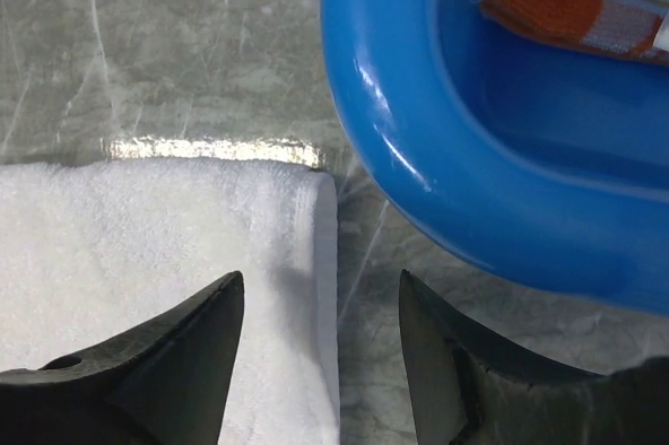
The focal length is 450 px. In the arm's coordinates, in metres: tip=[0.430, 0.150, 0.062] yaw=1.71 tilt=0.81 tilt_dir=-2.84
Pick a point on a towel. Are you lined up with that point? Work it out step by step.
Towel: pixel (78, 254)
Spot straight below the gripper: (335, 270)
Error right in the image ≈ -0.122 m
Error up in the image ≈ 0.003 m
Image right, in the arm's axes = (cos(yaw), sin(yaw)) = (cos(1.71), sin(1.71)) = (-0.139, 0.990)
Image up, in the arm's axes = (-sin(yaw), cos(yaw)) = (-0.990, -0.139)
Move = error right · image right + error up · image up = -0.122 · (-0.139, 0.990) + 0.003 · (-0.990, -0.139) = (0.014, -0.121) m
Target = tip + move = (0.430, 0.150) + (0.014, -0.121) = (0.444, 0.029) m
Distance to move = √(0.014² + (-0.121)²) = 0.122 m
Lined up (within 0.02 m)? 0.122 ≥ 0.02, so no
